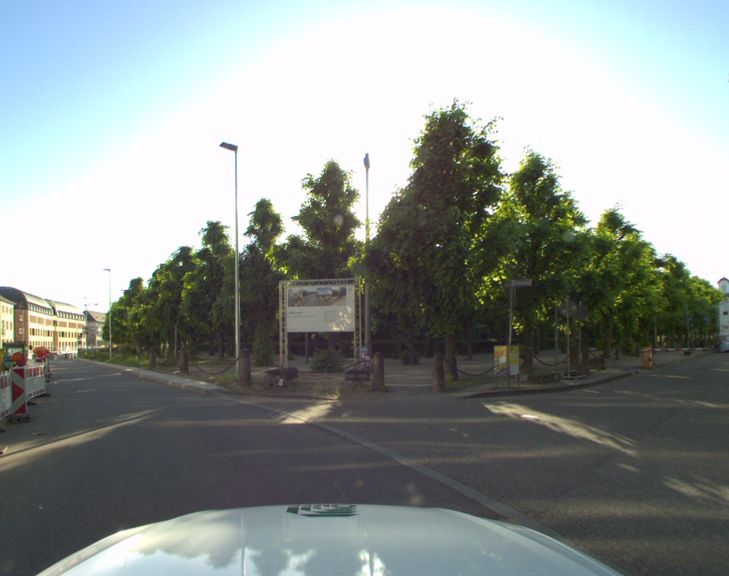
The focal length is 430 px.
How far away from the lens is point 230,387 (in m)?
13.3

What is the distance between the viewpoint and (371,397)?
11.7 meters

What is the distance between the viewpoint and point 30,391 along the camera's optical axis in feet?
28.2

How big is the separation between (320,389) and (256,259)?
1587 centimetres

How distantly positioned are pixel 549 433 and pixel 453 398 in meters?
4.85

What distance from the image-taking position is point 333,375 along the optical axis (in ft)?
57.9

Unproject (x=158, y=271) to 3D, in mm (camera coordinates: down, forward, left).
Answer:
(-1743, 41207, 20810)

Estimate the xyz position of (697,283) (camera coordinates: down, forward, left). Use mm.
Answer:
(-156, 57499, -40019)

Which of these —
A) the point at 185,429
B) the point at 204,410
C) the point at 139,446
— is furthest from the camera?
the point at 204,410

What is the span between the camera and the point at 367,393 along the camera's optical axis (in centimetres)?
1239

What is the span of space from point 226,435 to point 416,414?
3944 millimetres

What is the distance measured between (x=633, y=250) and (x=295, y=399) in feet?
86.9

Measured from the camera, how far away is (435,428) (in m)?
7.37

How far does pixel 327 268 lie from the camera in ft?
65.1

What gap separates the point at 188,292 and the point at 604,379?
24743mm

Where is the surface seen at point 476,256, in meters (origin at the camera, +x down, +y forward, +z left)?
(-0.85, 13.19, -3.20)

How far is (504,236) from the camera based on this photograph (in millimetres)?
13684

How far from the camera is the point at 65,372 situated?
25499mm

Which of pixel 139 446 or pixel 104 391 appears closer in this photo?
pixel 139 446

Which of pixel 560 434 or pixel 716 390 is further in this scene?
pixel 716 390

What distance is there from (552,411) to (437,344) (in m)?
31.4

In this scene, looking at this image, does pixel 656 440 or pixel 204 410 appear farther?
pixel 204 410

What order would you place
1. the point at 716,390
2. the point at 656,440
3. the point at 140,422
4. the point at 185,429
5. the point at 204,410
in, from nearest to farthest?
the point at 656,440 → the point at 185,429 → the point at 140,422 → the point at 204,410 → the point at 716,390
